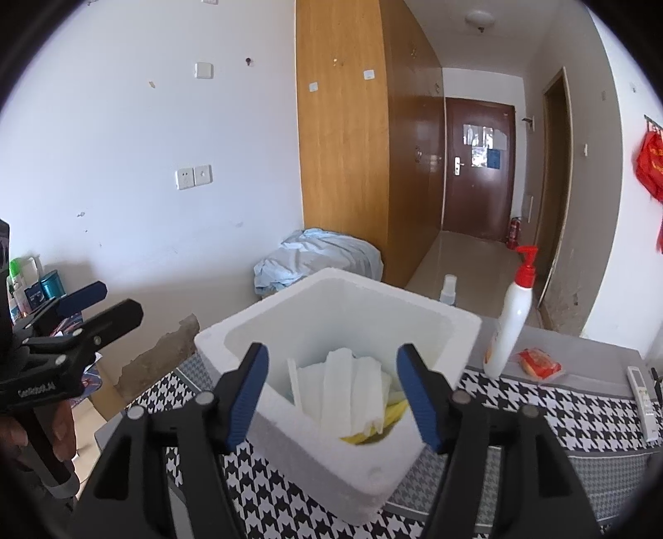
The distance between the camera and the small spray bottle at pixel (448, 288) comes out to 34 cm.
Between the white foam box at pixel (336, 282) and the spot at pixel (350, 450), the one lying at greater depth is the white foam box at pixel (336, 282).
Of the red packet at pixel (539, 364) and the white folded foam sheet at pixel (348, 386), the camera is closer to the white folded foam sheet.
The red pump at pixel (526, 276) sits 26 cm from the camera.
